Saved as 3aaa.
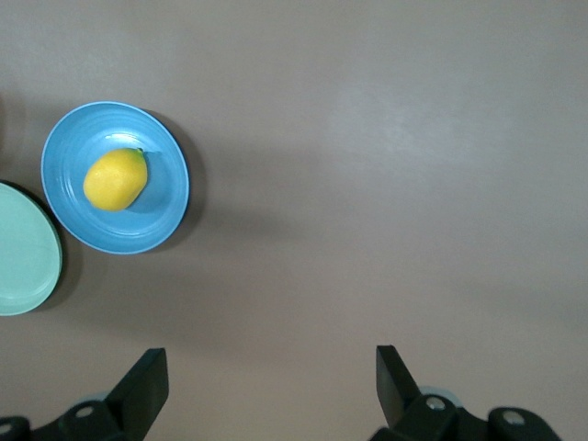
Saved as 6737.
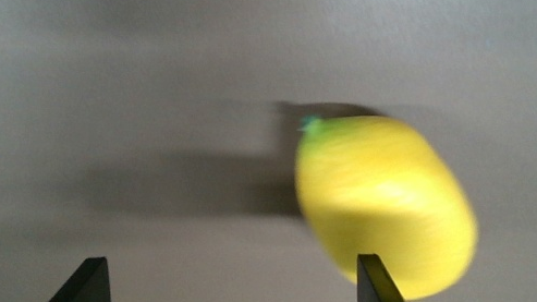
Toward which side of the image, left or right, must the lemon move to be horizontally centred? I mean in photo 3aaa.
Right.

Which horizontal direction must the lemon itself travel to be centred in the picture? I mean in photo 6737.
Left.

